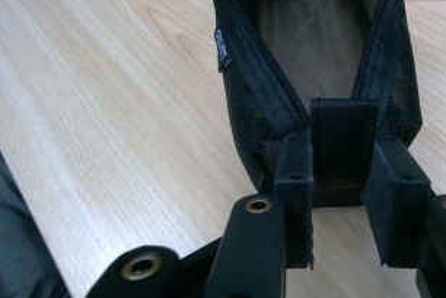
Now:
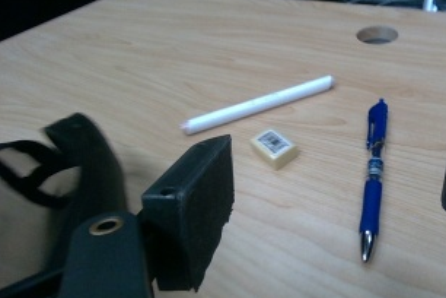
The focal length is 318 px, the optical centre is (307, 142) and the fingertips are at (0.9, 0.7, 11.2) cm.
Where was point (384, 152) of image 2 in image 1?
out of view
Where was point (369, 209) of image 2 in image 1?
out of view
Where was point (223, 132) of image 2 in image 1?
[442, 4]
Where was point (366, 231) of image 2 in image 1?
out of view
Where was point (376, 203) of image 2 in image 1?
out of view
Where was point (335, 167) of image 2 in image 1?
out of view
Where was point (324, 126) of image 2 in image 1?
out of view
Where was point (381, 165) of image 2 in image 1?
out of view
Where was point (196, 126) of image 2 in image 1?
out of view
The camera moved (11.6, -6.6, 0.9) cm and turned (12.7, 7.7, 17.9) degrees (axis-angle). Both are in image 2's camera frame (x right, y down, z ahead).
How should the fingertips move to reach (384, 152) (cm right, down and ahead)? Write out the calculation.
Same point in image 1: out of view, so can't triangulate
Depth by eye ≈ 23.9 cm
Right of the camera = (x − centre x) × depth ÷ focal length = (384 − 307) × 23.9 ÷ 318 = 5.8 cm
Down from the camera = (y − centre y) × depth ÷ focal length = (152 − 142) × 23.9 ÷ 318 = 0.8 cm
From the fingertips = (right, down, depth) − fingertips = (5.8, 0.8, 23.9) − (0.9, 0.7, 11.2) = (4.9, 0.1, 12.7) cm
Between the fingers? no
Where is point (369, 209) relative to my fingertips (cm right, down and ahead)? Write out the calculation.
Same point in image 1: out of view, so can't triangulate
Depth by eye ≈ 19.4 cm
Right of the camera = (x − centre x) × depth ÷ focal length = (369 − 307) × 19.4 ÷ 318 = 3.8 cm
Down from the camera = (y − centre y) × depth ÷ focal length = (209 − 142) × 19.4 ÷ 318 = 4.1 cm
From the fingertips = (right, down, depth) − fingertips = (3.8, 4.1, 19.4) − (0.9, 0.7, 11.2) = (2.9, 3.4, 8.2) cm
Between the fingers? no
